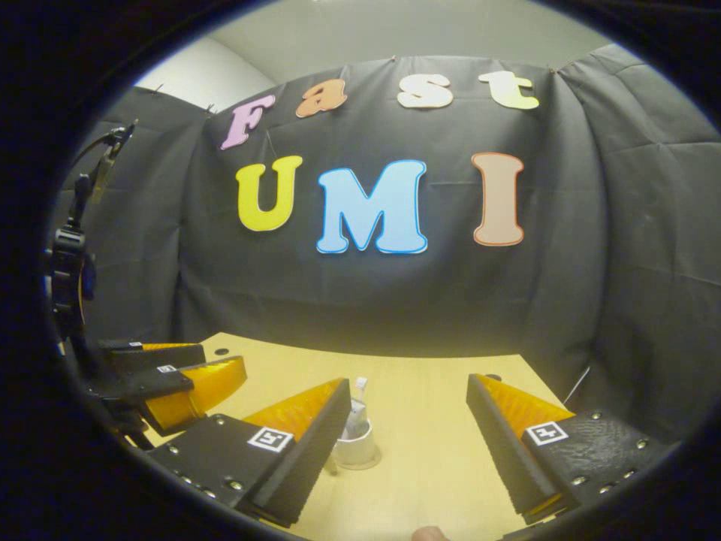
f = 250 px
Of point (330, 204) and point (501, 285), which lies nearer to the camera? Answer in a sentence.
Point (501, 285) is closer to the camera.
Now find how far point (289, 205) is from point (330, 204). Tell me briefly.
About 6 in.
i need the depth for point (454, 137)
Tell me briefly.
Depth: 23 in.
